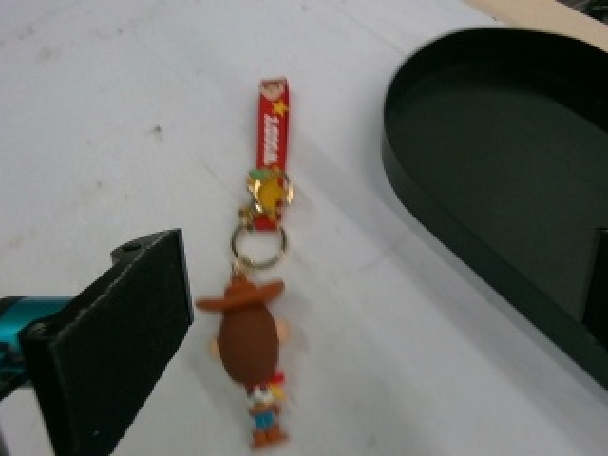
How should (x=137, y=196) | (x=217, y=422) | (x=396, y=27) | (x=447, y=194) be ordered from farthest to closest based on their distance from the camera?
(x=396, y=27) > (x=137, y=196) > (x=447, y=194) > (x=217, y=422)

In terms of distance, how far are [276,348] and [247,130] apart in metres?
0.15

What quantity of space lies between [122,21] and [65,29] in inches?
1.74

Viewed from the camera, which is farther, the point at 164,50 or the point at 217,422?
the point at 164,50

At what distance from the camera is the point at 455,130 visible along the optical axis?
25.3cm

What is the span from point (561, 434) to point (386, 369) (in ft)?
0.26

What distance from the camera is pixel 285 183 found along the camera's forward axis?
23.8cm

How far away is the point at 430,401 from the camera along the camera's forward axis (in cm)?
17.9

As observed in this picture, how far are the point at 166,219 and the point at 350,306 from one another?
0.12m

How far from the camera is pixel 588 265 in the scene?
0.20 meters

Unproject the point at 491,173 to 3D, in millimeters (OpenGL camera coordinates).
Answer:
(111, 32, -235)

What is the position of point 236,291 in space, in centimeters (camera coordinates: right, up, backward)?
(-3.1, -3.0, -19.5)

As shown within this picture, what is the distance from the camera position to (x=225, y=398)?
0.19 meters

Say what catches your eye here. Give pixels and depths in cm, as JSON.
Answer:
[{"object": "keychain", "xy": [255, 285], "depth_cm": 20.1}]

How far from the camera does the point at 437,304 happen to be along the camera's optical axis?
7.89 inches

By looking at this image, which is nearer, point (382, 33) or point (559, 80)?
point (559, 80)

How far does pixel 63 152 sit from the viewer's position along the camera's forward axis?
0.27 metres

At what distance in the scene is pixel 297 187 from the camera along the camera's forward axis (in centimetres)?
24.3
